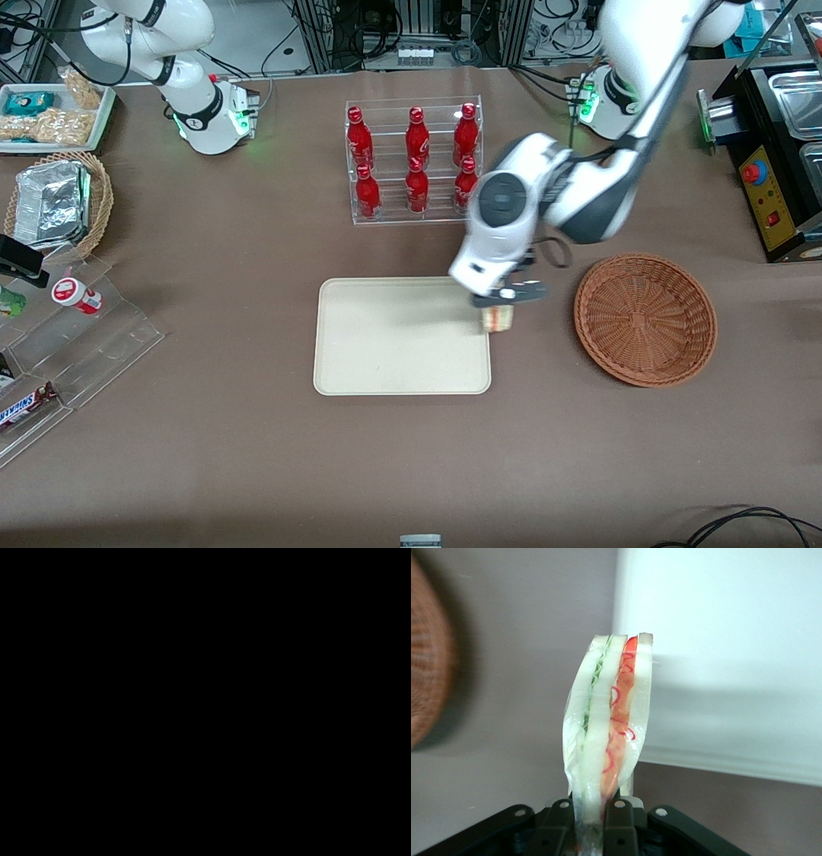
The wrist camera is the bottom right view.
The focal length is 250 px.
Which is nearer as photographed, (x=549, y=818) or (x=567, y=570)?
(x=549, y=818)

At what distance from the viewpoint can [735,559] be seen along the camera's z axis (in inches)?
10.01

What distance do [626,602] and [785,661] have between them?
0.613 ft

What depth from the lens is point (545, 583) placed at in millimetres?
283

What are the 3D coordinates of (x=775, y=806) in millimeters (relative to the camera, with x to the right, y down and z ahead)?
(202, 131, 318)

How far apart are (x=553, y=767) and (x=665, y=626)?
235 millimetres

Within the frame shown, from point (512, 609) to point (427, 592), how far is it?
79 millimetres

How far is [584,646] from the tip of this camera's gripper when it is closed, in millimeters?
183

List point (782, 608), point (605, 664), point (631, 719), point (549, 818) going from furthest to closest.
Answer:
point (782, 608), point (605, 664), point (631, 719), point (549, 818)

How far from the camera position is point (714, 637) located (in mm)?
276

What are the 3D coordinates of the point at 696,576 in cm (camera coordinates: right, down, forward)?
(8.3, -13.7, 26.2)

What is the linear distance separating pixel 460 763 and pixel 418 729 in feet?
0.306

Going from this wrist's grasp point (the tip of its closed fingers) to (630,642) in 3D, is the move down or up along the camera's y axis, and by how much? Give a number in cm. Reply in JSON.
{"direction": "up", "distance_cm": 9.4}

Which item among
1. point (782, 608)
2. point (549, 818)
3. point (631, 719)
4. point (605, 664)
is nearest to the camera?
point (549, 818)

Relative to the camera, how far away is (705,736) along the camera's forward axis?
305 mm

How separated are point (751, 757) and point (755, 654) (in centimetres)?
12.5

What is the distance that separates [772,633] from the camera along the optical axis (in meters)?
0.267

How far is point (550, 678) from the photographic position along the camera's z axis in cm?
31.1

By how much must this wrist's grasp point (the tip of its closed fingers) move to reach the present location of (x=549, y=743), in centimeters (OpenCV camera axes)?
(-8.0, -0.1, 17.1)

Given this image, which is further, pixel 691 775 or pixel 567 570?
pixel 691 775

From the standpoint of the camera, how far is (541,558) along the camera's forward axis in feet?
0.909

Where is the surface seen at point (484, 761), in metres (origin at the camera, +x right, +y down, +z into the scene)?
(-0.191, 0.080, 0.353)

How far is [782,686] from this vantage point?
0.279m

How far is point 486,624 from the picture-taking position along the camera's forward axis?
301 mm

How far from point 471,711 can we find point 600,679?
0.873ft

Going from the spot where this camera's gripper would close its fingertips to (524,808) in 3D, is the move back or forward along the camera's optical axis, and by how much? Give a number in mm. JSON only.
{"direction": "back", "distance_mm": 52}

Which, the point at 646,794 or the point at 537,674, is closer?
the point at 537,674
